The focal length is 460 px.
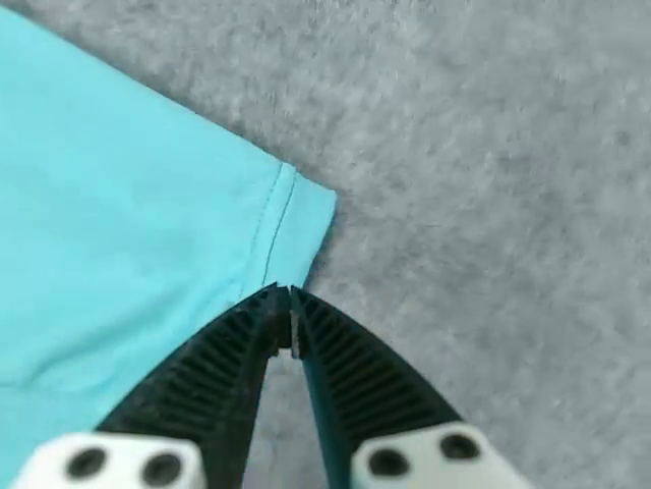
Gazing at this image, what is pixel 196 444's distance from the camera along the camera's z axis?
0.078m

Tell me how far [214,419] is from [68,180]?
0.128 m

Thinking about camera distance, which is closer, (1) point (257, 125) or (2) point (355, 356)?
(2) point (355, 356)

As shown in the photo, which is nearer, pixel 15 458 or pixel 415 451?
pixel 415 451

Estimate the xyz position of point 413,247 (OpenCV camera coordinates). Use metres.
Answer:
(0.043, 0.004, 0.213)

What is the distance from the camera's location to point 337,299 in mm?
206

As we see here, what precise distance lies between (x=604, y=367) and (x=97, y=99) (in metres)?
0.282

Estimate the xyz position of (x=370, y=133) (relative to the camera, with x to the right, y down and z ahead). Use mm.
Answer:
(21, -44, 197)

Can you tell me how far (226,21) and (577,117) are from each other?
16.8 cm

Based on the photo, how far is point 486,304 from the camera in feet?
0.752

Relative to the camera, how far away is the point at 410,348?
0.221 meters

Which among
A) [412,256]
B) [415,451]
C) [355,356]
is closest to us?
[415,451]

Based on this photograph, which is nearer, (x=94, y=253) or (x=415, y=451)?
(x=415, y=451)

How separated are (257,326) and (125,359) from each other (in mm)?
103

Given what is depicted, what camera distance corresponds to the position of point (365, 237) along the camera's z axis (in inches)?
8.06

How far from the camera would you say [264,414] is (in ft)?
0.678

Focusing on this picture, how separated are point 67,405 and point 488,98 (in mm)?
222

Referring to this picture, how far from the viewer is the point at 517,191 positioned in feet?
0.732

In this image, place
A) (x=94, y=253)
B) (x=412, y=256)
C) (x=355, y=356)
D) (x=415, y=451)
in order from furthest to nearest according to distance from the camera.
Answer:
(x=412, y=256) > (x=94, y=253) > (x=355, y=356) > (x=415, y=451)

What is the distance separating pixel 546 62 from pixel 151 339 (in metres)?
0.213

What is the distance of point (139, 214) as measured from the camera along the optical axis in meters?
0.180

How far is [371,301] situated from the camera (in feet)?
0.693

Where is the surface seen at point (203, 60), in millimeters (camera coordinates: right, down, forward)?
(-45, -68, 178)
